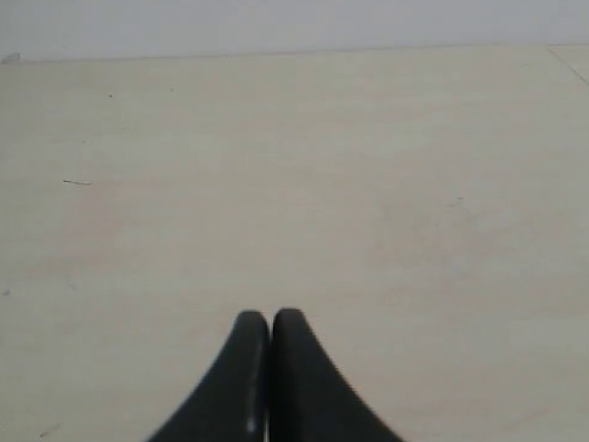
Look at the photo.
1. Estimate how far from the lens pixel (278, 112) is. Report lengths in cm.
55.5 cm.
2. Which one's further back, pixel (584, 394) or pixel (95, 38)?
Pixel (95, 38).
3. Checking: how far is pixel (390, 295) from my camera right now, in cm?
36.8 cm.
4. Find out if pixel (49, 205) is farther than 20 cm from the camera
Yes.
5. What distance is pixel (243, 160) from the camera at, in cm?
48.9 cm.
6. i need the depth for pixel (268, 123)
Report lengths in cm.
53.9 cm.
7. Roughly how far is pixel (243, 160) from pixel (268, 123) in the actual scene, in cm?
6.6 cm.
